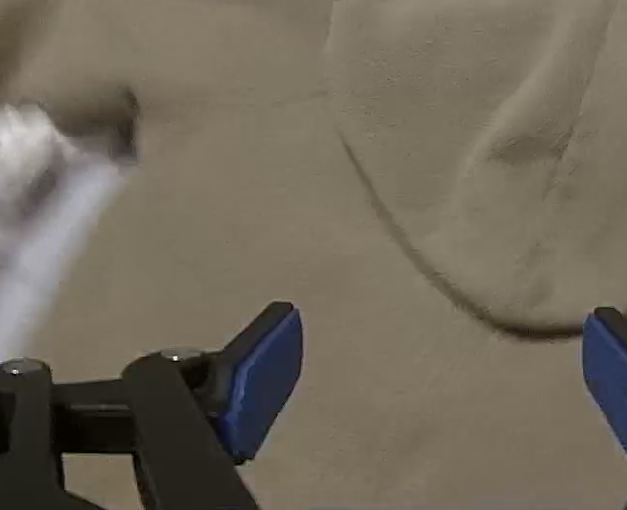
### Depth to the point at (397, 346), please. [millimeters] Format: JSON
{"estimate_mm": 383}

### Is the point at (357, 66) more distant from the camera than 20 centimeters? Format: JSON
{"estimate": true}

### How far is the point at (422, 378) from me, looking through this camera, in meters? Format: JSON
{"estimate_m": 0.371}

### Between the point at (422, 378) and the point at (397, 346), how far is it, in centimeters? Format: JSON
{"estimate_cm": 2.3}

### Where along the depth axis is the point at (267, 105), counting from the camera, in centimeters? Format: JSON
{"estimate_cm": 46.8}

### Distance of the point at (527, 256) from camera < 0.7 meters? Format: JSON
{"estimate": true}

